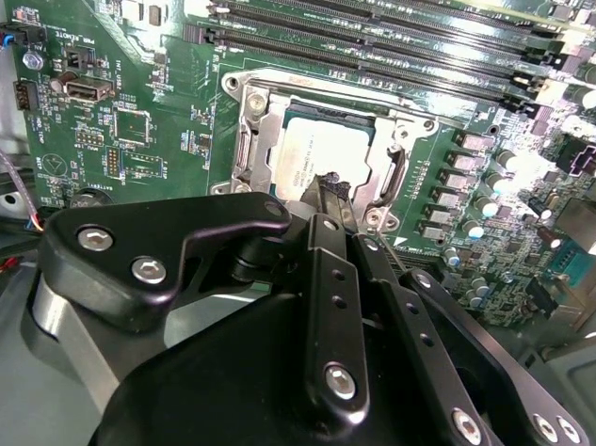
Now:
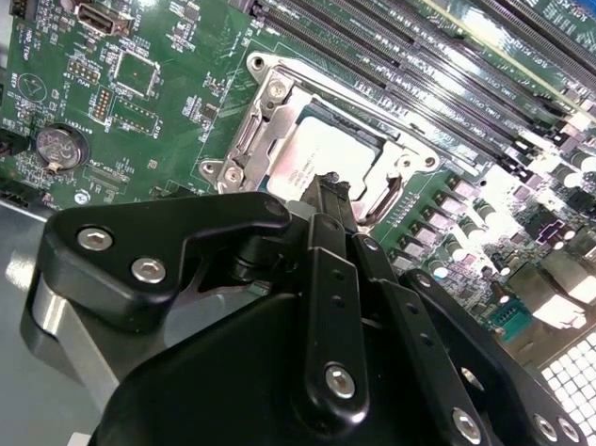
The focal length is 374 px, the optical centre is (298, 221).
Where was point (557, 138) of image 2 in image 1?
[557, 61]
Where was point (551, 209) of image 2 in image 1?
[579, 136]
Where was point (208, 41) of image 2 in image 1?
[183, 78]
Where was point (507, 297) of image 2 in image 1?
[559, 241]
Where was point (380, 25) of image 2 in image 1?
[334, 10]
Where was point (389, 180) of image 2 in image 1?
[392, 155]
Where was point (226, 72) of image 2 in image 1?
[207, 101]
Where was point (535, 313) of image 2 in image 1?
[591, 251]
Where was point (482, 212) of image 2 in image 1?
[501, 159]
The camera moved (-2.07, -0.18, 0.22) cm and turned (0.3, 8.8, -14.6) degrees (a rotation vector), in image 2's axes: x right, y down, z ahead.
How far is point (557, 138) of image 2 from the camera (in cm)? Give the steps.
Same point in image 1: (557, 61)
Lens distortion: small
Without the rotation = (557, 61) rotated by (-0.3, -8.8, 14.6) degrees = (507, 135)
Parallax in x = 507 - 557 = -50 px
Pixels from centre = 507 - 298 = 209 px
Depth = (focal length · move right - pixels from centre · move ahead) / parallax = (374 · (-2.07) - 209 · 0.22) / (-50) = (-774.18 - 45.98) / (-50) = -820.16 / (-50) = 16.4 cm
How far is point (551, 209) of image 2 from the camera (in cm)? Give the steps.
Same point in image 1: (579, 136)
Lens distortion: small
Without the rotation = (579, 136) rotated by (-0.3, -8.8, 14.6) degrees = (509, 206)
Parallax in x = 509 - 551 = -42 px
Pixels from centre = 509 - 298 = 211 px
Depth = (focal length · move right - pixels from centre · move ahead) / parallax = (374 · (-2.07) - 211 · 0.22) / (-42) = (-774.18 - 46.42) / (-42) = -820.6 / (-42) = 19.5 cm
